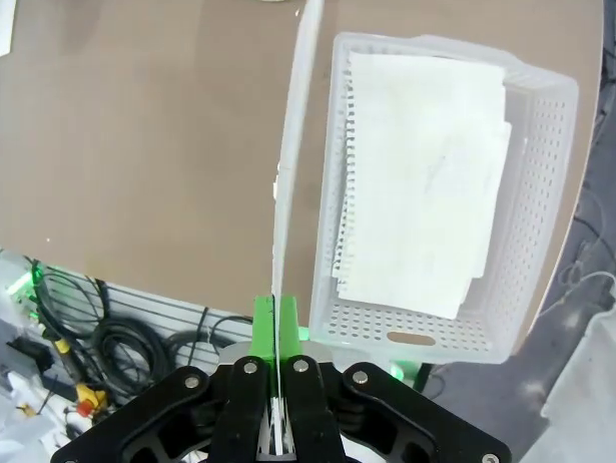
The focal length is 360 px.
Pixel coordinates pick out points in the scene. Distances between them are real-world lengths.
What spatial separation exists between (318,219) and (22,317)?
30.04 inches

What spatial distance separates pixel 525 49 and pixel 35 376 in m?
1.25

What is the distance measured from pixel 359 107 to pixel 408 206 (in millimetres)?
111

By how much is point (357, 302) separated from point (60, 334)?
684 millimetres

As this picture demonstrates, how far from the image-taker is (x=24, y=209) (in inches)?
18.23

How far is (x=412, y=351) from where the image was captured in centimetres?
34.8

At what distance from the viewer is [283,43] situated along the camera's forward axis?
0.33m

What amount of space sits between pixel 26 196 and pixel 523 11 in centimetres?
70.7

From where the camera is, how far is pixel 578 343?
129.9cm

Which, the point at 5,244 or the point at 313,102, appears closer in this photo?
the point at 313,102

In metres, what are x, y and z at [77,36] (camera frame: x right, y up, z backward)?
(-0.297, 0.253, -0.357)

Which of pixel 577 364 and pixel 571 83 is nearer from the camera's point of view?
pixel 571 83

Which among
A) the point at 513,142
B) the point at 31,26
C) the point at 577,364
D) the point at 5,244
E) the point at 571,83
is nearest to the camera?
the point at 571,83

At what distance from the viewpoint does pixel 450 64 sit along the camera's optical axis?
0.29m

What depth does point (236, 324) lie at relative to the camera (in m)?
0.63

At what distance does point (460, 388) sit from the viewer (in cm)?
148.5

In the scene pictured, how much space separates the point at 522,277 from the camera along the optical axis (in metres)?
0.32

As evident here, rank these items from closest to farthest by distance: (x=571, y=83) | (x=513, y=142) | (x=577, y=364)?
1. (x=571, y=83)
2. (x=513, y=142)
3. (x=577, y=364)

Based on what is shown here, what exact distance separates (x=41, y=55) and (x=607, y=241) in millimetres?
1803

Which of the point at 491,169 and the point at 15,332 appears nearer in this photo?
the point at 491,169

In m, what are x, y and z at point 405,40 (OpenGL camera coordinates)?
(0.076, 0.151, -0.255)

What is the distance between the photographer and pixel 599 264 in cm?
117.6

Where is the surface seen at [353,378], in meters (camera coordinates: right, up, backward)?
(0.013, -0.043, -0.101)
